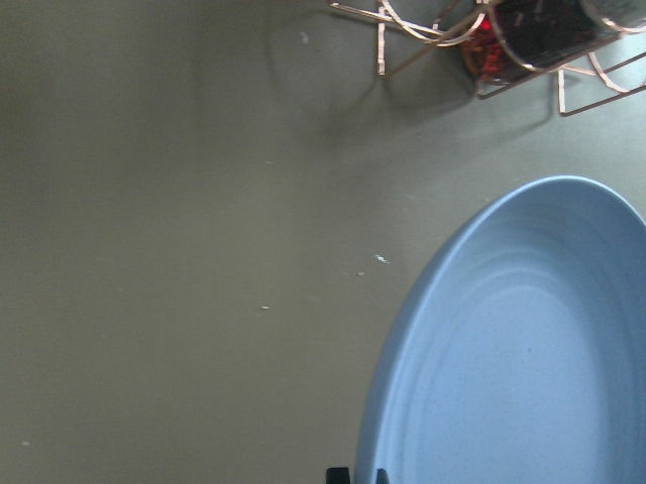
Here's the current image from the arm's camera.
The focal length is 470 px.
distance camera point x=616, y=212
Depth: 0.230 meters.

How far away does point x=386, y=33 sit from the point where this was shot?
It's 0.334 meters away.

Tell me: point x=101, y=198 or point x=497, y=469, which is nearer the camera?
The closer one is point x=497, y=469.

